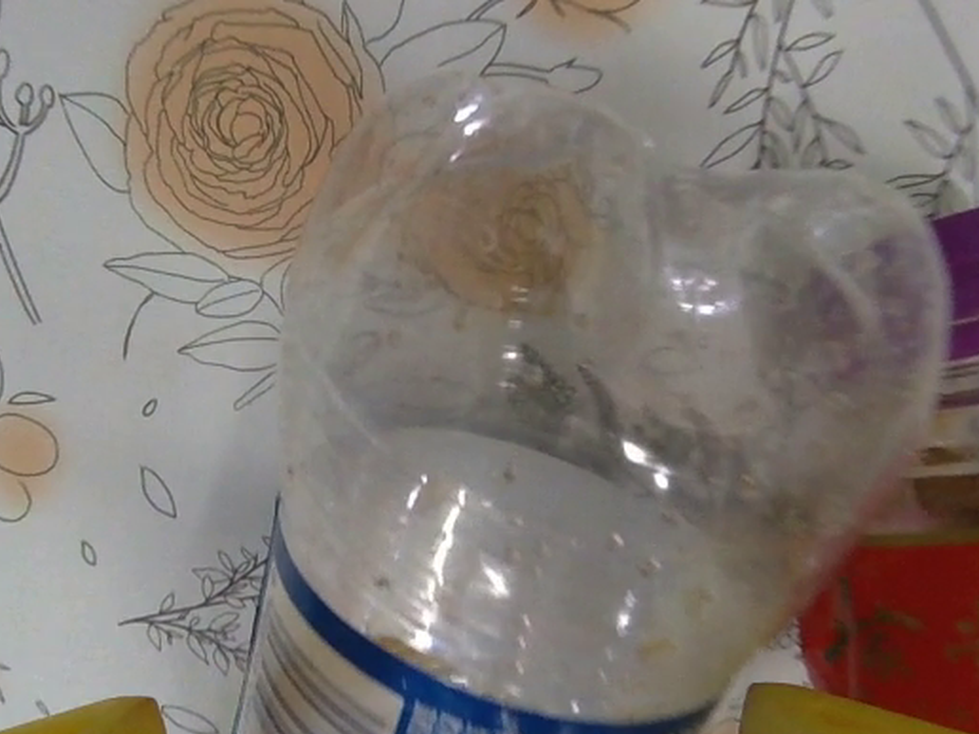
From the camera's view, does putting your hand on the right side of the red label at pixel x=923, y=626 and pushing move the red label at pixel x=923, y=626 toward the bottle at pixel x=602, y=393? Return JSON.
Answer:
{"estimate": "yes"}
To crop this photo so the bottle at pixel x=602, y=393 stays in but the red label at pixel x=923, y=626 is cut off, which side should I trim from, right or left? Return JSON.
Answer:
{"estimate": "right"}
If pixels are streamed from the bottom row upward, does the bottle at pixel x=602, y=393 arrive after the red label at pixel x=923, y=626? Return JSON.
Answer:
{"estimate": "yes"}
